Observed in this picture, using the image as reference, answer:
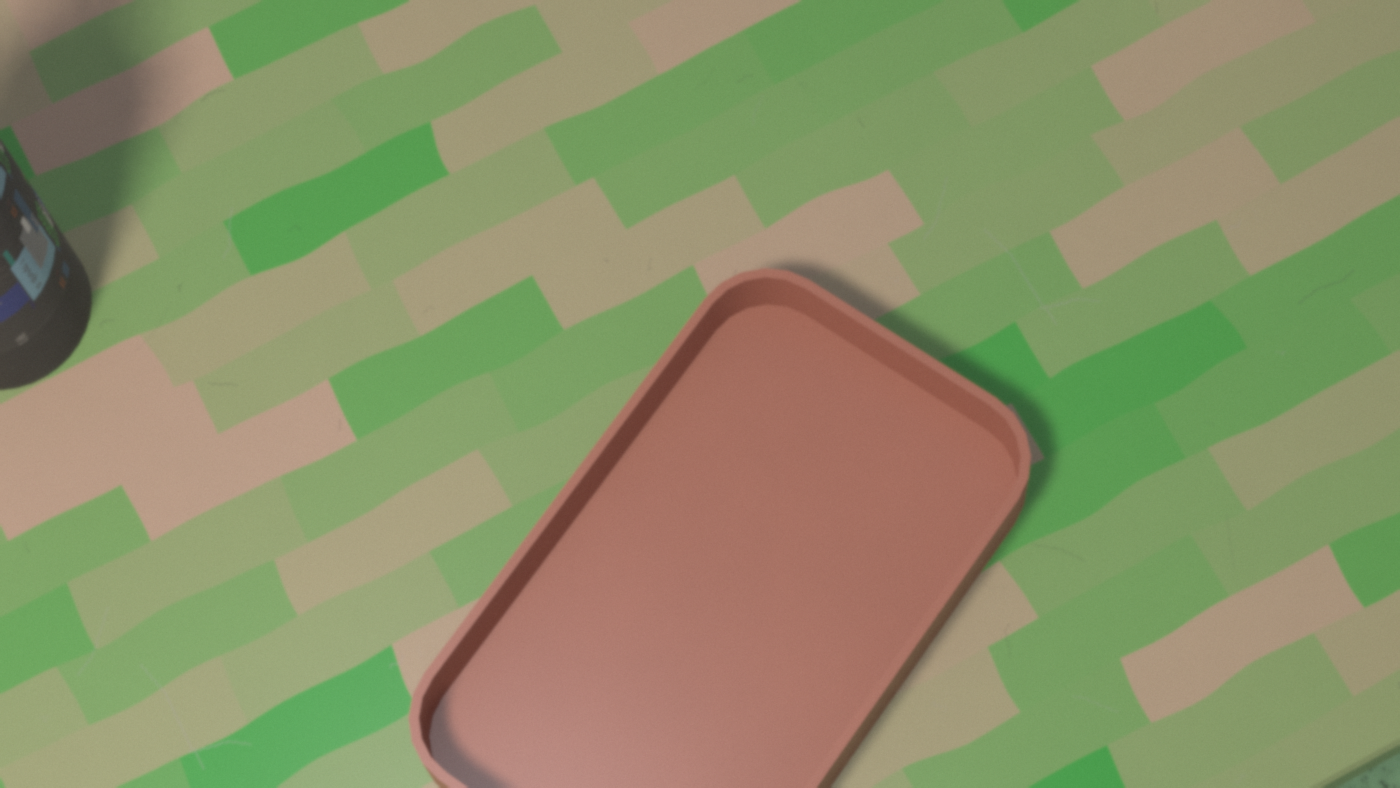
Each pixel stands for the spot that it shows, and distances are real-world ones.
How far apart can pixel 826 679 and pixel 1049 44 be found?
30.2 cm

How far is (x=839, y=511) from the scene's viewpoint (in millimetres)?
1240

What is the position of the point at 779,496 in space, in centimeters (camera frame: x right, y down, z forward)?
(3.3, 4.3, 124.4)

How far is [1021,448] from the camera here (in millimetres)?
1212

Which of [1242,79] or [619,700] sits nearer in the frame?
[619,700]

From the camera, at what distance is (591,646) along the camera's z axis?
122.6 centimetres

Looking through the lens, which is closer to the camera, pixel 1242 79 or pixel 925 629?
pixel 925 629

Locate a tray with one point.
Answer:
[733,562]

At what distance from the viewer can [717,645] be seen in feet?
4.01

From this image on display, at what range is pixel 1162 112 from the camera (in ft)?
4.25

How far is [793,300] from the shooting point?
4.137 feet

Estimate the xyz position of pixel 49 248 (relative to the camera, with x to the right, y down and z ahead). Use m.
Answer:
(-0.266, -0.060, 1.226)

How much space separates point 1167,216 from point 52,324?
1.556ft

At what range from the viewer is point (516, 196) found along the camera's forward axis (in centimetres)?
129.9

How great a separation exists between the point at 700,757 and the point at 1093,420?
0.22 meters

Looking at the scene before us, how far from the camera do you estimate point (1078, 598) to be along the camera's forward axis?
1225mm

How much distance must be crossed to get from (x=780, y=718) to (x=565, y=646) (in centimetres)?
9.3
